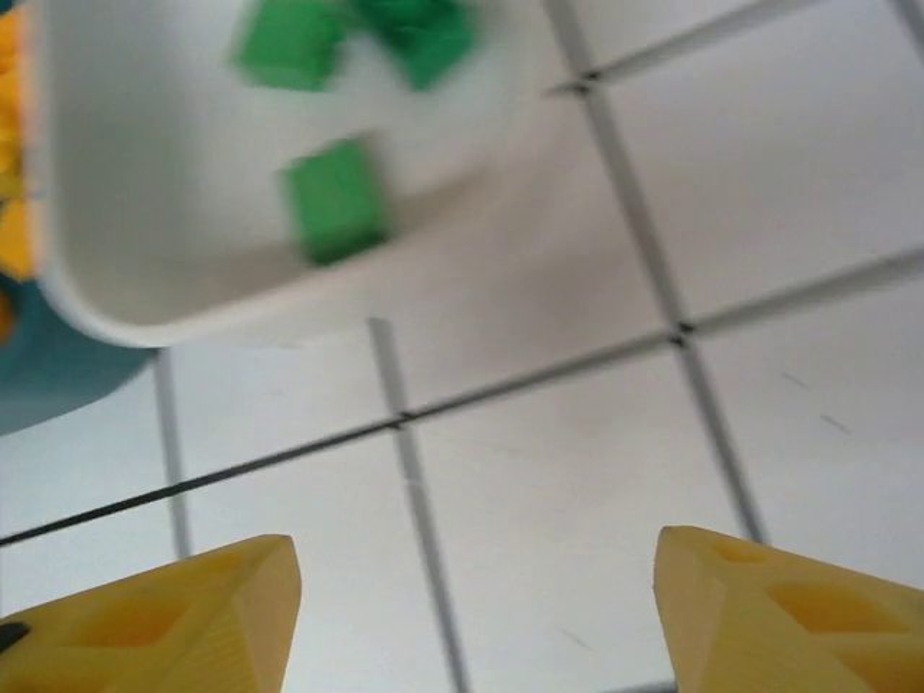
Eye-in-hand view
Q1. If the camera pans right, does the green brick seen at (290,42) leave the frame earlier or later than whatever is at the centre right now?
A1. earlier

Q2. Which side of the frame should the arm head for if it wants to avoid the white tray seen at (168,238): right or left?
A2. right

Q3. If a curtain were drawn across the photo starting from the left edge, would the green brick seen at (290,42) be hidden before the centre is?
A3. yes

